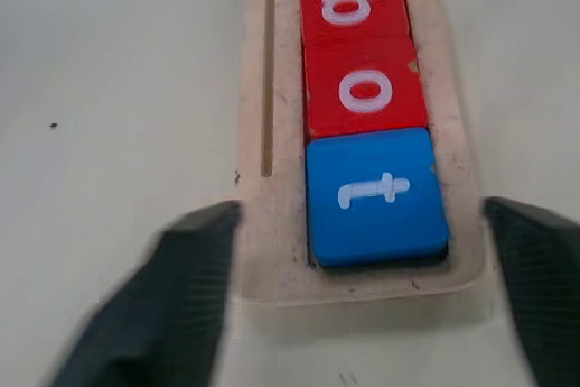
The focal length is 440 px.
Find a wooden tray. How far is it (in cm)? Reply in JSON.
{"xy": [273, 272], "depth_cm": 10.3}
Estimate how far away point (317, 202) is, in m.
0.102
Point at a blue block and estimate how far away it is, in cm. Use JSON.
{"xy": [375, 208], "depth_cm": 10.0}
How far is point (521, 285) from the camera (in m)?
0.083
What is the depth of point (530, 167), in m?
0.120
